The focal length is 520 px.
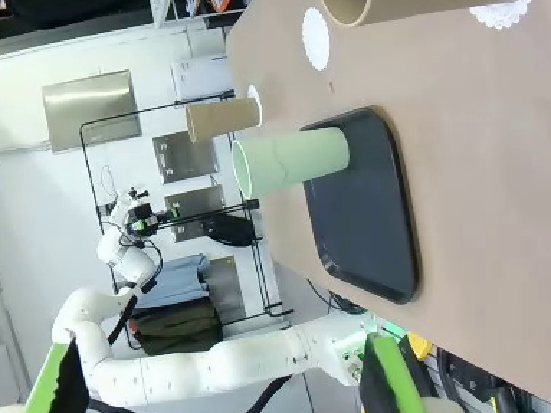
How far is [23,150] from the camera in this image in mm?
4054

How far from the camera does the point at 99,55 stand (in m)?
4.11

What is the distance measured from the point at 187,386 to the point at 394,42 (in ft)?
2.78

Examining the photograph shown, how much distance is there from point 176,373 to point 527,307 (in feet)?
2.73

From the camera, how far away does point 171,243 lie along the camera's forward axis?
173.06 inches

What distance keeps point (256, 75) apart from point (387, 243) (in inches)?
21.81

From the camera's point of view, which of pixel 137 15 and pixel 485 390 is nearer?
pixel 485 390

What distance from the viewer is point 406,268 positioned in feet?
2.17

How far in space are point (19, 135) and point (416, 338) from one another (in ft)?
13.24

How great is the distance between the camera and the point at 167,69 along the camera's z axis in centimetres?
422.6

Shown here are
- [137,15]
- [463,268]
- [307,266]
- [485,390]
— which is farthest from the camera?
[137,15]

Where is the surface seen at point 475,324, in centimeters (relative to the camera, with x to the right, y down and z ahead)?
(22.4, 12.9, 53.9)

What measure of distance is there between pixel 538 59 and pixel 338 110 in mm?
403

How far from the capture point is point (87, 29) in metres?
4.11

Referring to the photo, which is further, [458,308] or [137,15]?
[137,15]

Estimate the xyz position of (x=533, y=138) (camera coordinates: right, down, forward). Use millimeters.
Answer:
(218, -56, 400)

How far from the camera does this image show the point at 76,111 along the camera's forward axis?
4.09 m

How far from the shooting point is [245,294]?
14.876 ft

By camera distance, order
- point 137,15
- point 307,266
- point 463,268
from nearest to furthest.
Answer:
point 463,268, point 307,266, point 137,15

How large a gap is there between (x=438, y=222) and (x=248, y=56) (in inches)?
27.47

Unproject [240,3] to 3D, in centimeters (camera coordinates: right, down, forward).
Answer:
(-22.1, -143.3, 348.1)

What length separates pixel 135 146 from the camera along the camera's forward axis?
4225mm
